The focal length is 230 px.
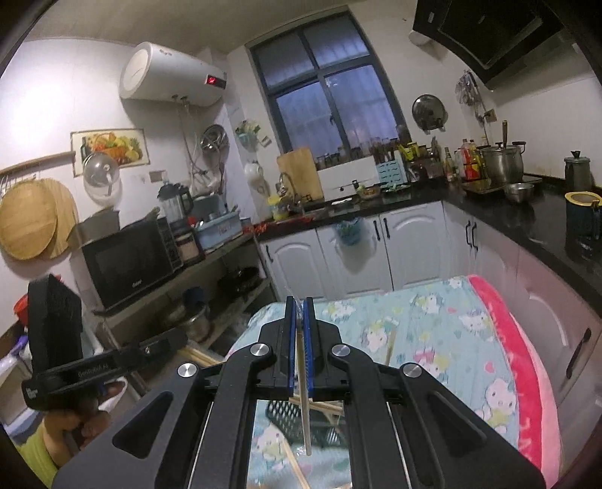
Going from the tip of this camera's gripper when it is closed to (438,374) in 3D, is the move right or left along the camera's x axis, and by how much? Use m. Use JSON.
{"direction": "right", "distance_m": 0.271}

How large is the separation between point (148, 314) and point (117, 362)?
1232 mm

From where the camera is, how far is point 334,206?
5.664 feet

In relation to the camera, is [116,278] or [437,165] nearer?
[116,278]

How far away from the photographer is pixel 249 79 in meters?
1.752

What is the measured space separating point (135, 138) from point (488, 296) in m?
1.933

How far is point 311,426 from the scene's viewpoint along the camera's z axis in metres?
0.254

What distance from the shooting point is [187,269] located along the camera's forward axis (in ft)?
3.379

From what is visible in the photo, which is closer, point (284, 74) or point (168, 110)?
point (168, 110)

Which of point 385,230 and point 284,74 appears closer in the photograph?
point 385,230

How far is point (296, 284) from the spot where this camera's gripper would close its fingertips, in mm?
1527

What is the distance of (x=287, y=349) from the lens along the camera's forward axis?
0.082 meters

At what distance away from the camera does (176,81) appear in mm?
1089

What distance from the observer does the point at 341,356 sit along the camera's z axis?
0.073 metres

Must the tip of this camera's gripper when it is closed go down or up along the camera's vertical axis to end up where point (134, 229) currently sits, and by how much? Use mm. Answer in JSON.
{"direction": "up", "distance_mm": 111}

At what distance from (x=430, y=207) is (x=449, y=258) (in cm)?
35.6

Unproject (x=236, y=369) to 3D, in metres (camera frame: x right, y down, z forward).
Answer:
(-0.021, 0.040, 0.067)

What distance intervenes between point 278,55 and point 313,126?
91.5 centimetres

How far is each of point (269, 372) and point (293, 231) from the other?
57.16 inches

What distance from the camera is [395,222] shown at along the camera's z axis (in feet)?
4.229

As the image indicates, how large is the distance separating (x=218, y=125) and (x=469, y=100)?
1.960m

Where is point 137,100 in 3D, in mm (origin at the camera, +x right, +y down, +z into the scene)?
(-1143, -1042, 1077)

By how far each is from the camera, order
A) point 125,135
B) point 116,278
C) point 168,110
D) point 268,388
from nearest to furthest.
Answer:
point 268,388
point 116,278
point 125,135
point 168,110

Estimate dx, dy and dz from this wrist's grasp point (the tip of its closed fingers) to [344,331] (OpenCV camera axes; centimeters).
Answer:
(12.3, 19.1, 46.4)

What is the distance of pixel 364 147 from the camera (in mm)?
1757

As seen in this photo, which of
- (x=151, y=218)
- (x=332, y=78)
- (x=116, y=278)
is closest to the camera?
(x=116, y=278)

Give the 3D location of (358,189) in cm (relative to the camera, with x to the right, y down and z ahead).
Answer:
(45.5, -44.9, 170.8)
